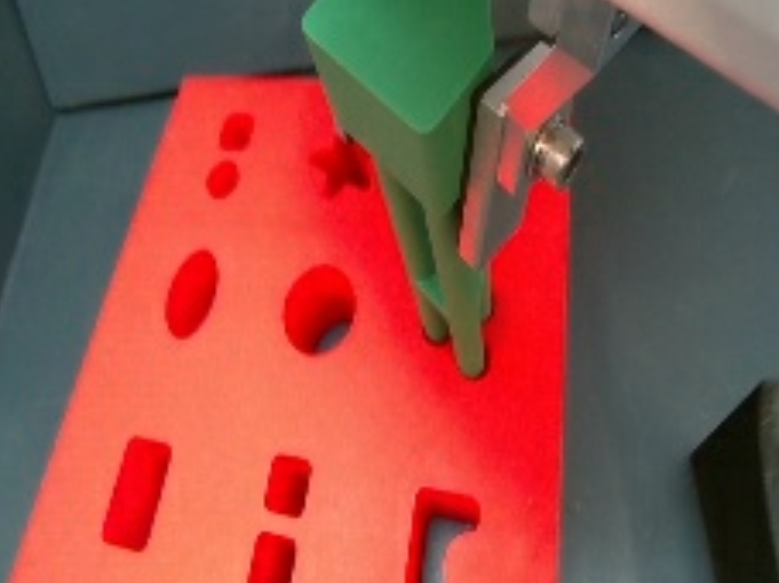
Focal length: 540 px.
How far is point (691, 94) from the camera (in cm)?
32.7
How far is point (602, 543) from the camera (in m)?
0.25
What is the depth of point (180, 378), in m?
0.26
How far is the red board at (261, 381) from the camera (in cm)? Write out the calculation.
True size ≈ 22.7 cm
Opposite edges: (99, 327), (558, 480)
Size in pixels = √((558 − 99)² + (480 − 327)²) = 484 px
Depth = focal length × true size / size in pixels = 540 × 22.7 / 484 = 25.3 cm
